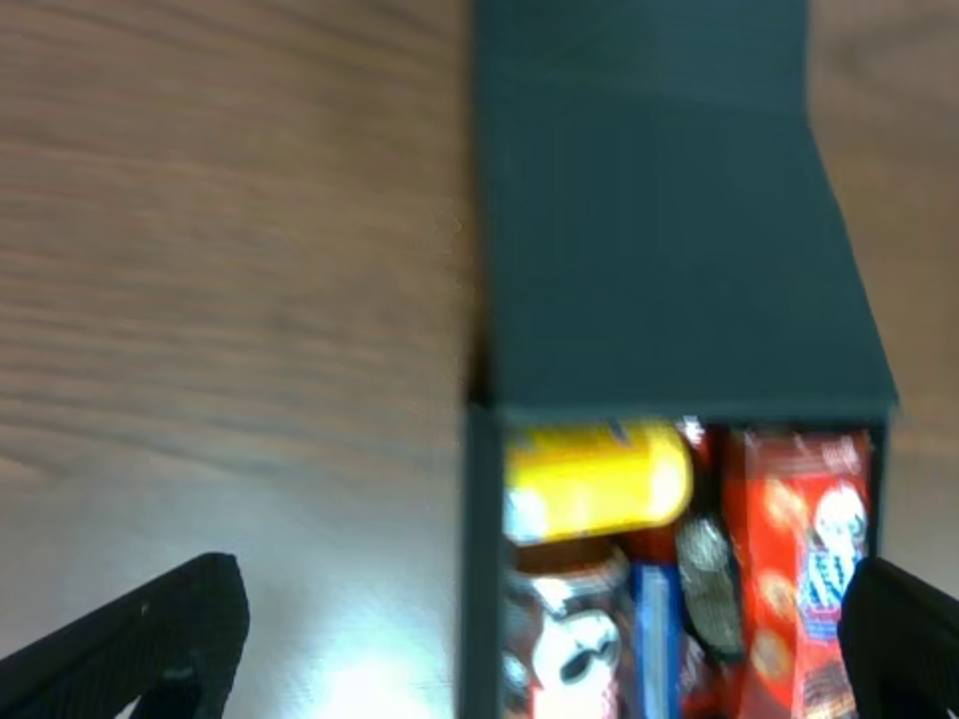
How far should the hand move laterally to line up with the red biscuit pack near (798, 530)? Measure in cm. Right by 12.1 cm.
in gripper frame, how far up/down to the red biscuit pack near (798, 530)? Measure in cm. Down by 13.1 cm.
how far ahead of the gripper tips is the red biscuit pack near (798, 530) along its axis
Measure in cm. About 16.4 cm.
